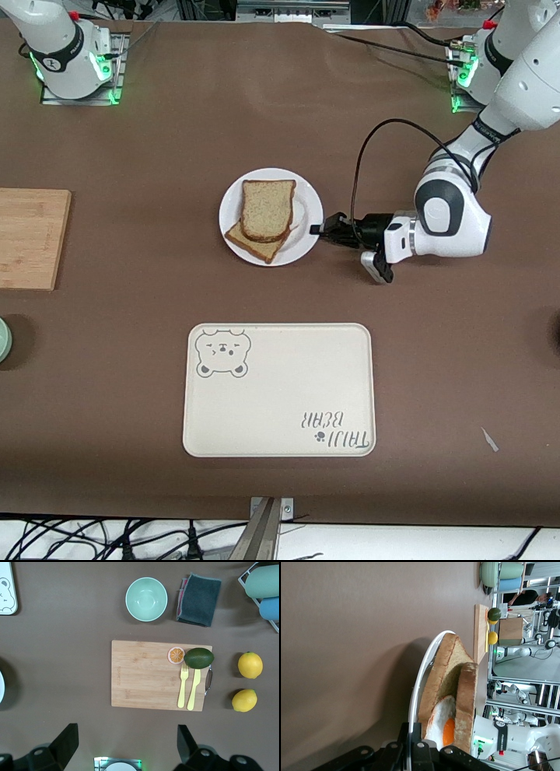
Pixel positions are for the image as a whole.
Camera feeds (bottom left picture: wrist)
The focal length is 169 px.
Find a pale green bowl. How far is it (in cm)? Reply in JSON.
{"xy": [146, 599], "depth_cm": 51.5}
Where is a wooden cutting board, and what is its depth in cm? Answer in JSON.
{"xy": [148, 675], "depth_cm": 57.6}
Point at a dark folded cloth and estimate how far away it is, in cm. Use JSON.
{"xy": [198, 599], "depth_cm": 50.9}
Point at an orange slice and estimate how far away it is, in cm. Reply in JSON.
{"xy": [176, 655], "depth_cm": 55.1}
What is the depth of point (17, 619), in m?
0.558
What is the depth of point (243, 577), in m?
0.502
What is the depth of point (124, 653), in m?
0.561
